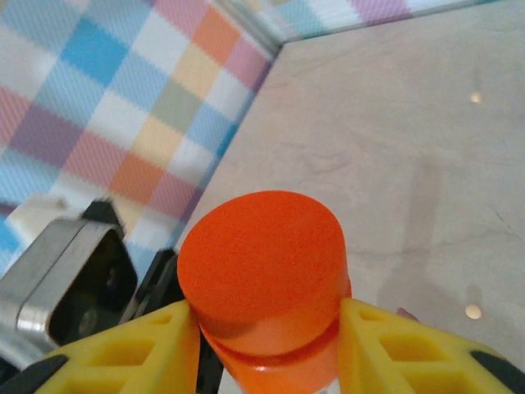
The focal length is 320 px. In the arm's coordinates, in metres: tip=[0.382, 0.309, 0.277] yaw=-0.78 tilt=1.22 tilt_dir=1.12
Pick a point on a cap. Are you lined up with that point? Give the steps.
Cap: at (262, 246)
Spot straight below the gripper: (263, 319)
Error right in the picture ≈ 0.009 m
Error up in the picture ≈ 0.017 m
Picture right, in the arm's axes = (cos(yaw), sin(yaw)) = (cos(-0.78), sin(-0.78)) = (0.711, -0.703)
Picture up, in the arm's axes = (-sin(yaw), cos(yaw)) = (0.703, 0.711)
Move = error right · picture right + error up · picture up = 0.009 · (0.711, -0.703) + 0.017 · (0.703, 0.711) = (0.018, 0.006) m
New position = tip + move = (0.382, 0.309) + (0.018, 0.006) = (0.400, 0.315) m
Length of the move = √(0.018² + 0.006²) = 0.019 m
Lined up (within 0.02 m)? 0.019 < 0.02, so yes
